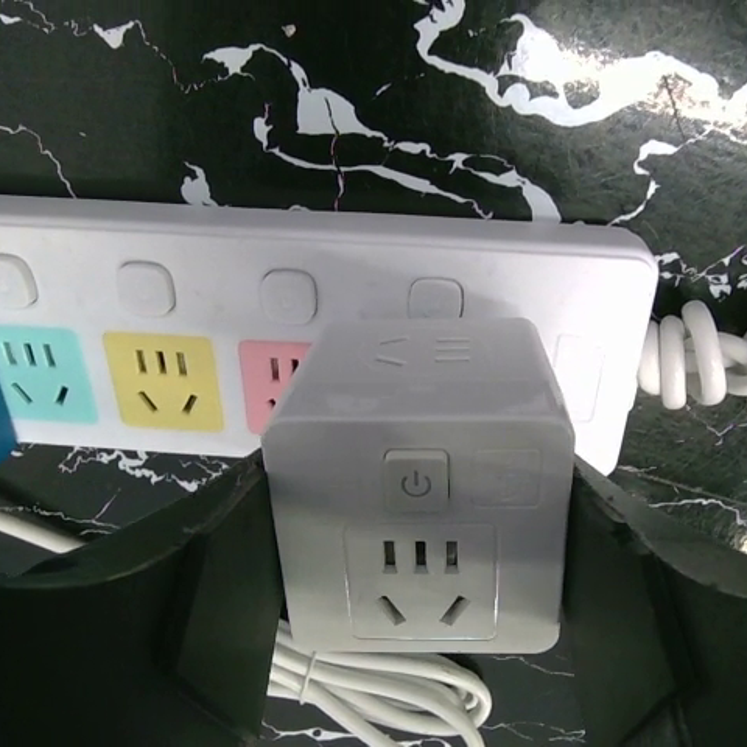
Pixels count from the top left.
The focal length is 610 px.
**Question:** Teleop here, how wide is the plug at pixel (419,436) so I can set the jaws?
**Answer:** 57 mm

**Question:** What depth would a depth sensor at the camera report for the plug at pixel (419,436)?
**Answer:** 111 mm

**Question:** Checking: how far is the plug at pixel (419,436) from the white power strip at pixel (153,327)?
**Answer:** 109 mm

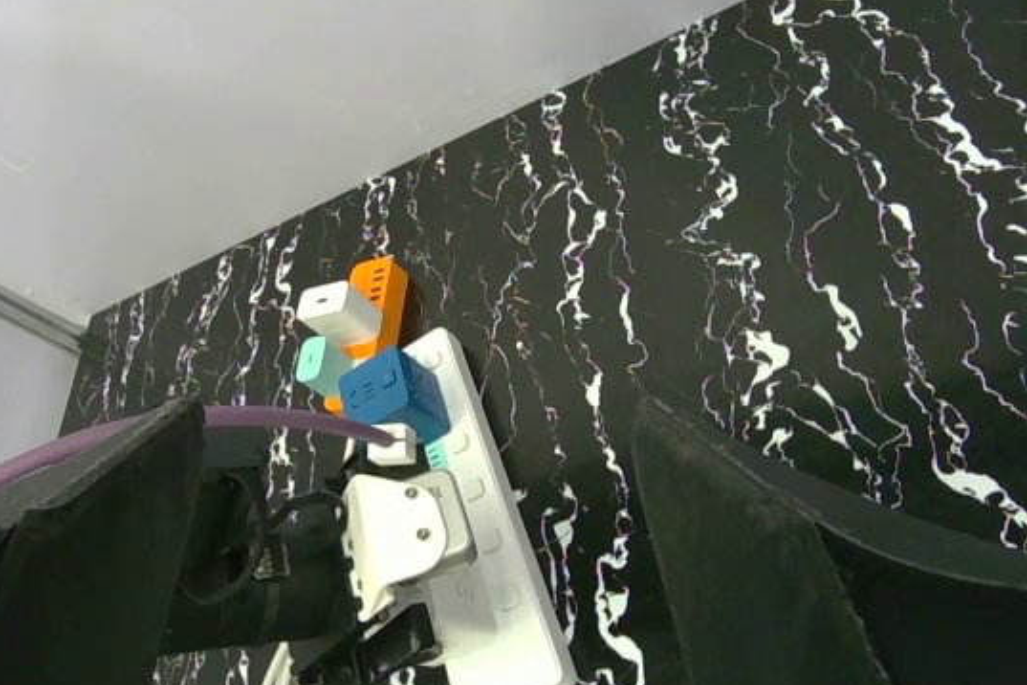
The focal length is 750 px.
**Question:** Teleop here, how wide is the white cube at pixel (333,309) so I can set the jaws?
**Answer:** 73 mm

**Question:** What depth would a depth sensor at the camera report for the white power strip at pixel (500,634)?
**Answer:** 493 mm

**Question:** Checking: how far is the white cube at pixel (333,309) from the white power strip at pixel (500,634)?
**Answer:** 299 mm

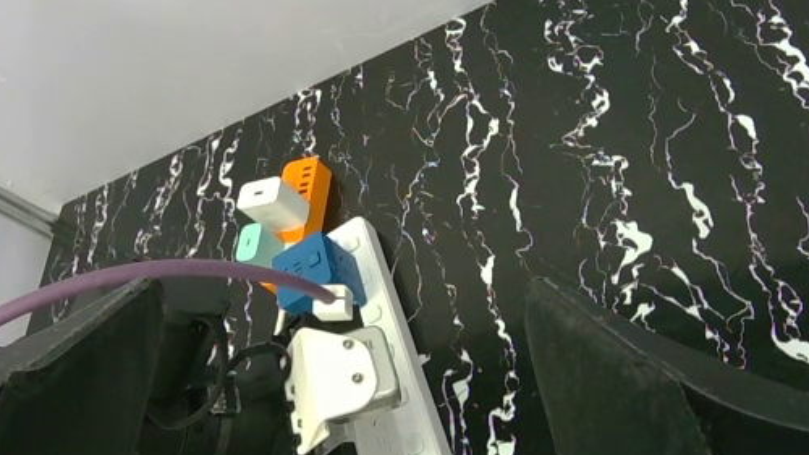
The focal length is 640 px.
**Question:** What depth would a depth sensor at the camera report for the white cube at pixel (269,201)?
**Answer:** 651 mm

